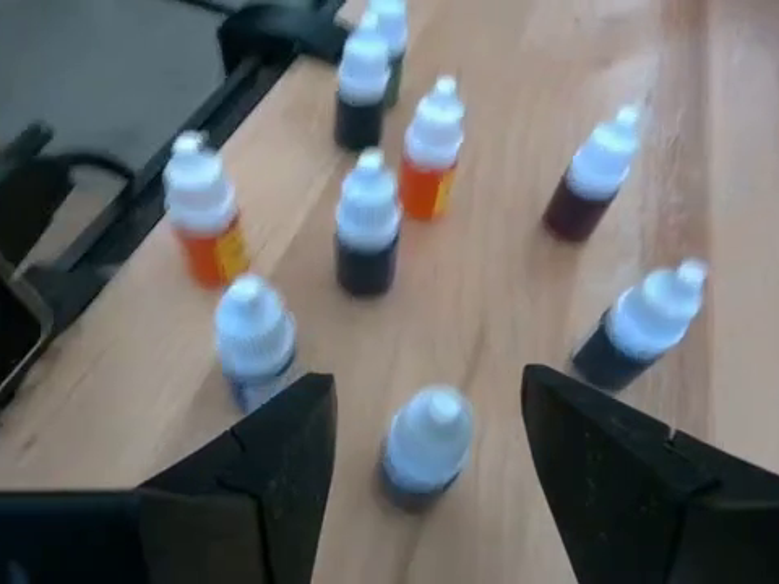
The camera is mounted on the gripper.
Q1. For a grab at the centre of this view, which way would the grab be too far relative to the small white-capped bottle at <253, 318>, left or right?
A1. right

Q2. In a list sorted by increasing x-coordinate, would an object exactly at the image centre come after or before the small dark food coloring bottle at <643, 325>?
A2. before

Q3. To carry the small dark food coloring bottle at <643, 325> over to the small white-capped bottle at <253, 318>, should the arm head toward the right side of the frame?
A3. no

